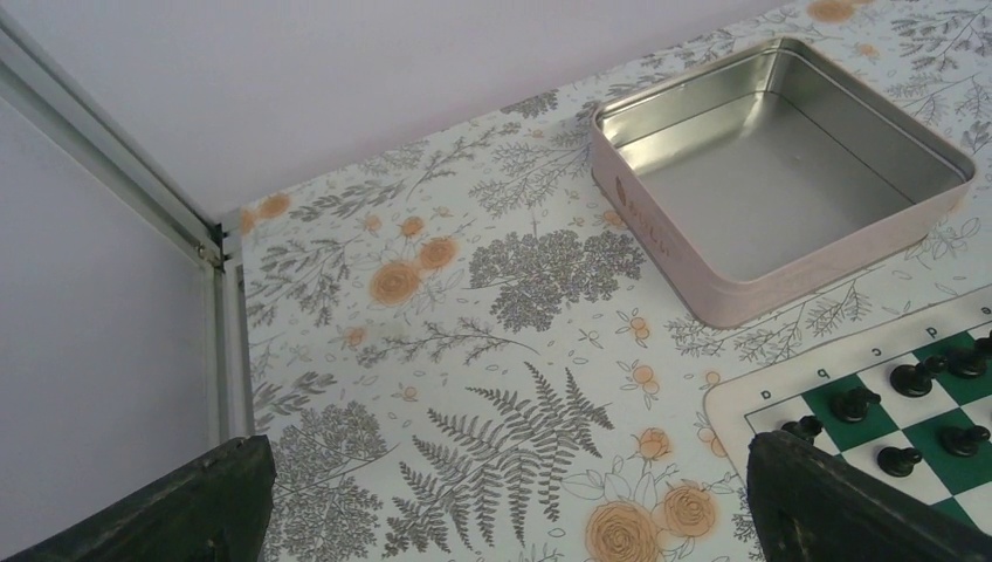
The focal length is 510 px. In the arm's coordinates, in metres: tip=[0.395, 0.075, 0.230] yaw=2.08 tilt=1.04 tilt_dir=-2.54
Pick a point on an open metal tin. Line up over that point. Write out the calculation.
Open metal tin: pixel (702, 269)
Where the gripper would land: below the image
Error right in the image ≈ 0.094 m
Error up in the image ≈ 0.152 m
Image right, in the arm's axes = (cos(yaw), sin(yaw)) = (cos(2.08), sin(2.08)) = (-0.487, 0.873)
Image up, in the arm's axes = (-sin(yaw), cos(yaw)) = (-0.873, -0.487)
Move = error right × image right + error up × image up = 0.094 × (-0.487, 0.873) + 0.152 × (-0.873, -0.487) = (-0.178, 0.008) m
New position = tip + move = (0.395, 0.075) + (-0.178, 0.008) = (0.217, 0.083) m
Length of the move = √((-0.178)² + 0.008²) = 0.178 m
Lined up before moving (within 0.02 m)? 0.178 ≥ 0.02, so no
